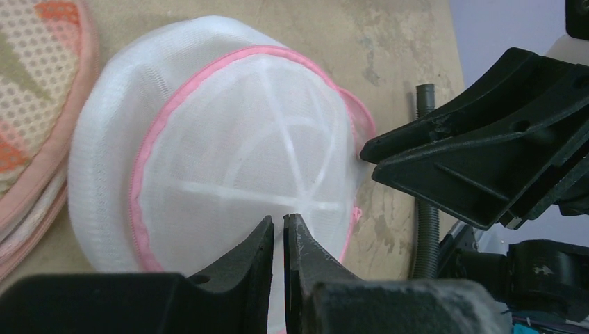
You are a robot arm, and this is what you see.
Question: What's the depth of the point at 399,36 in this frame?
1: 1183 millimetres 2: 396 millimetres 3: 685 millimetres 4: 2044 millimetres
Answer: 2

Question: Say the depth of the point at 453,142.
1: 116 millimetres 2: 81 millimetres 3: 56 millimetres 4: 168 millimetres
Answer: 4

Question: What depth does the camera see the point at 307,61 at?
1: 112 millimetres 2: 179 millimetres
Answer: 2

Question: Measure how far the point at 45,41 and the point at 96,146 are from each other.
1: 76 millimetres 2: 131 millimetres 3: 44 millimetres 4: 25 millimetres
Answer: 3

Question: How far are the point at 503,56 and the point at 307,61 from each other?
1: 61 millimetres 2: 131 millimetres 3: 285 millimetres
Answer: 2

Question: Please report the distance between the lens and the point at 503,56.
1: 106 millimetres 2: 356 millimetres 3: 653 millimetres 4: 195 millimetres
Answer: 4

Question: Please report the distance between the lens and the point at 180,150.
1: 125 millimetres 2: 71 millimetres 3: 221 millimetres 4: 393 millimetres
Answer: 1

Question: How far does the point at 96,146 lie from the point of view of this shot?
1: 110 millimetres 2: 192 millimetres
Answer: 1

